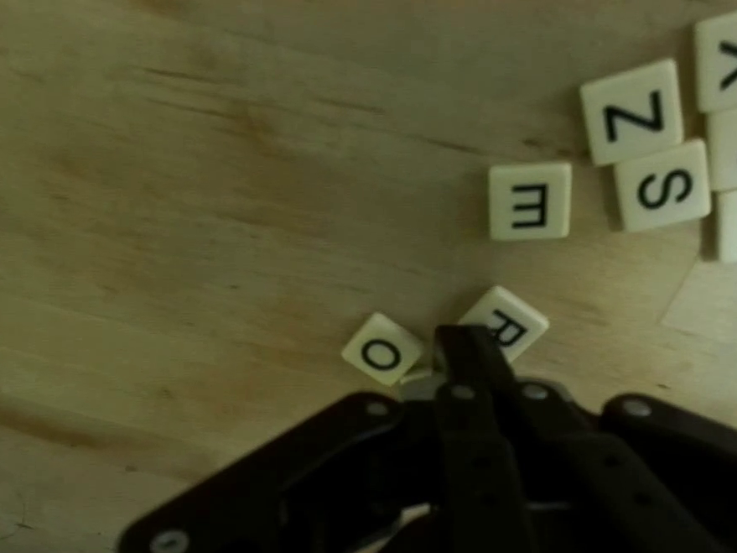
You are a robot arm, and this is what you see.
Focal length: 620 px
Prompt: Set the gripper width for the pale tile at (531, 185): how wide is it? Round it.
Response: 2 centimeters

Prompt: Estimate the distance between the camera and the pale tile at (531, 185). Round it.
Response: 15 centimeters

